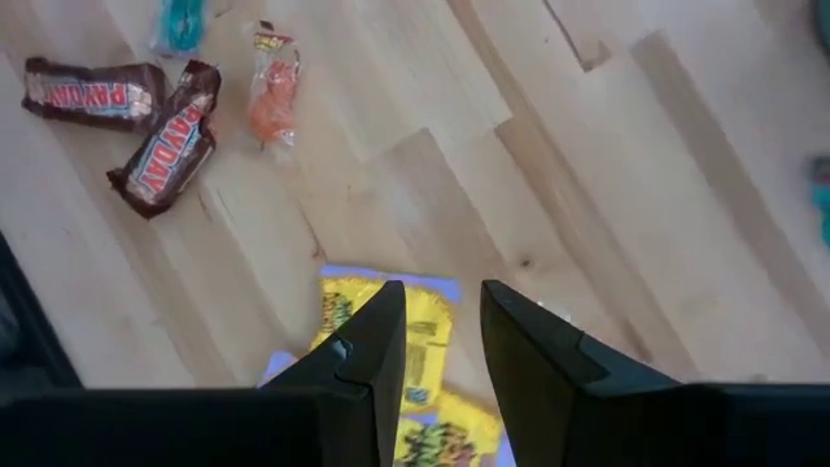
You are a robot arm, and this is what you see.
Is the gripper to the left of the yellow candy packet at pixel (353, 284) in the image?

No

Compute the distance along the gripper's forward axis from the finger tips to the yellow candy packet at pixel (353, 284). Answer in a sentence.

The fingertips would draw even with the yellow candy packet at pixel (353, 284) after a forward move of 11.4 centimetres.

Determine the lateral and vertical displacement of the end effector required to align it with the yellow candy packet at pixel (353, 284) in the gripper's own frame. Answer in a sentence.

The alignment correction needed for the yellow candy packet at pixel (353, 284) in the tool frame is 4.4 centimetres left and 5.5 centimetres down.

